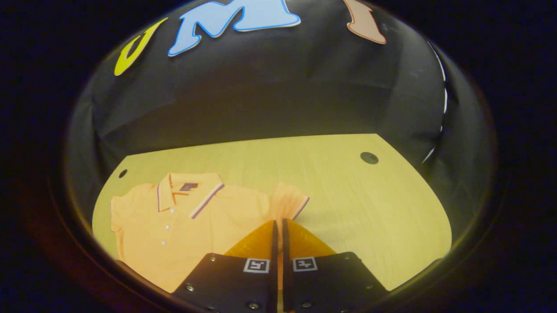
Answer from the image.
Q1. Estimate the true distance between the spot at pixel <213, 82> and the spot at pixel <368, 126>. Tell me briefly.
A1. Best guess: 49.4 cm.

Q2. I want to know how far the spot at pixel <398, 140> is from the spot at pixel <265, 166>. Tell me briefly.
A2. Just about 47.7 cm.

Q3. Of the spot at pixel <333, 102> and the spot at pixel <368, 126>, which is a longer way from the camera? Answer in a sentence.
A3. The spot at pixel <368, 126> is more distant.

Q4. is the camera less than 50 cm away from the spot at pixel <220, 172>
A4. Yes

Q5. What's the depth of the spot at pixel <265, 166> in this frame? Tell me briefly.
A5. Close to 31.5 cm.

